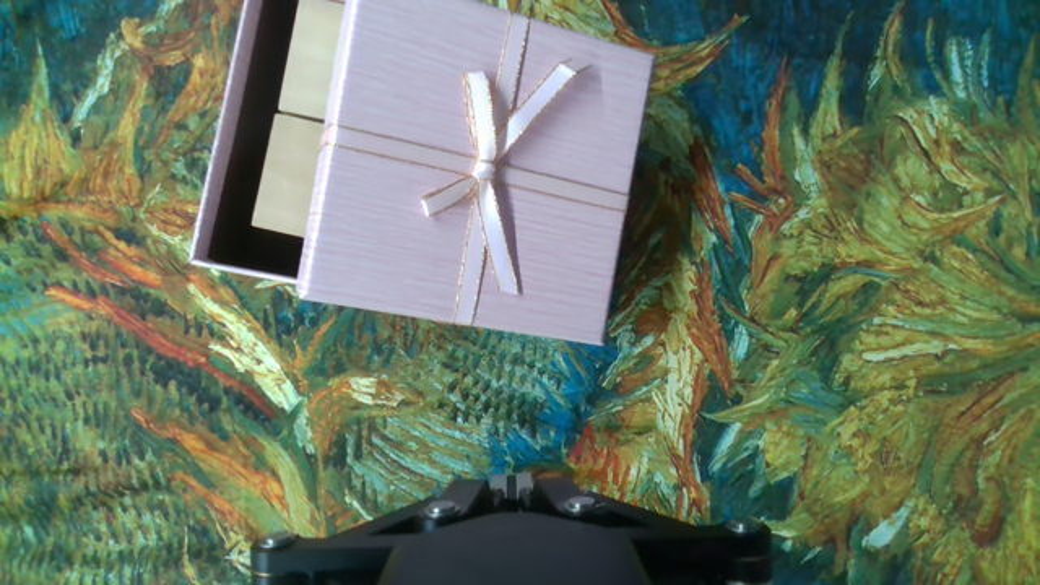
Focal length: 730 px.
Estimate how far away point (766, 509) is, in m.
0.422
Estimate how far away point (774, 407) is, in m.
0.424
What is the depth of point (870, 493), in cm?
42.3
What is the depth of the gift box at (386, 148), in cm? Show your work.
Real size ≈ 20.5 cm
Opposite edges: (222, 119), (626, 192)
Size in the image = √((626 - 222)² + (192 - 119)²) = 411 px
Distance from the camera = focal length · real size / size in the image = 730 · 20.5 / 411 = 36.4 cm
